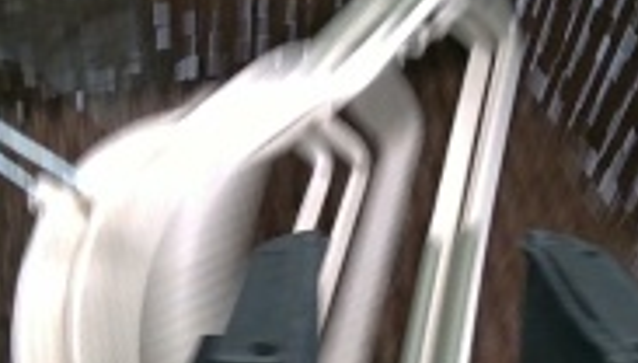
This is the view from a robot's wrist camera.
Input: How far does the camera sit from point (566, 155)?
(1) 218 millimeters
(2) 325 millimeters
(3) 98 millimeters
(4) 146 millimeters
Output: (2)
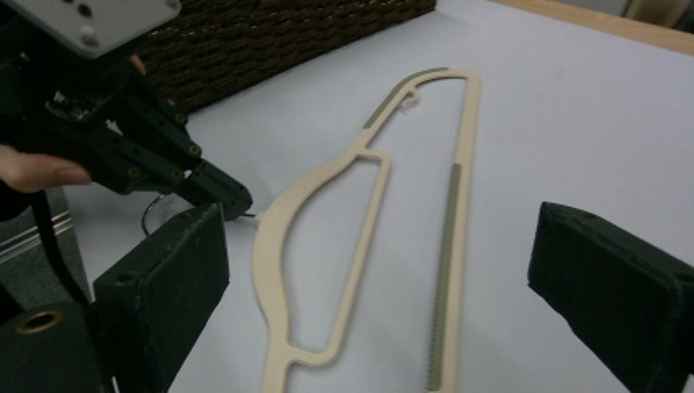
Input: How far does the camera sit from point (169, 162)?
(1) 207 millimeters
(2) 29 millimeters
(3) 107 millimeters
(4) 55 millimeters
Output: (1)
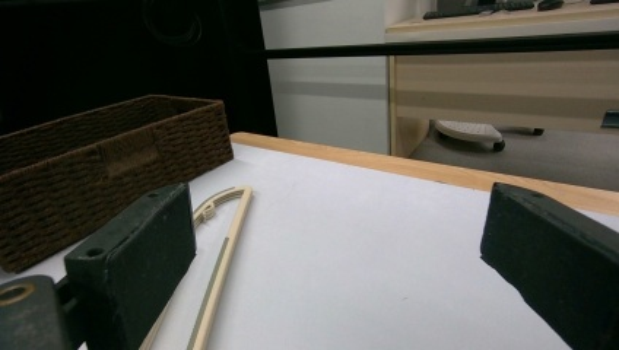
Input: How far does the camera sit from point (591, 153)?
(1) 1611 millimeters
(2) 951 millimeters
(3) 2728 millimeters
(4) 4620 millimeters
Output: (1)
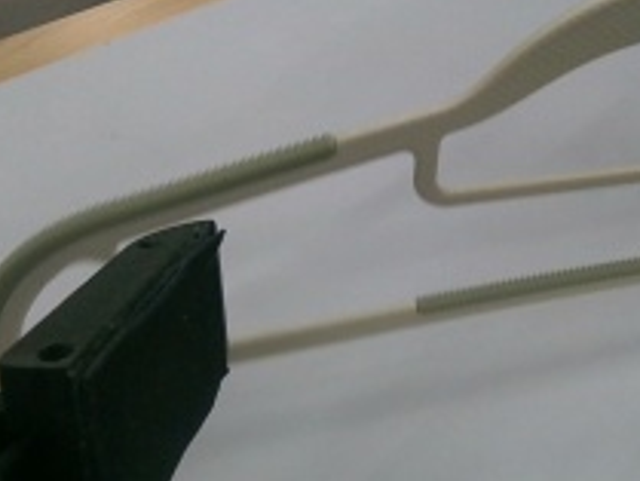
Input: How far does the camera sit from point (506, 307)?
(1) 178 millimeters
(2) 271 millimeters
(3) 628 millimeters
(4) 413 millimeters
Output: (2)
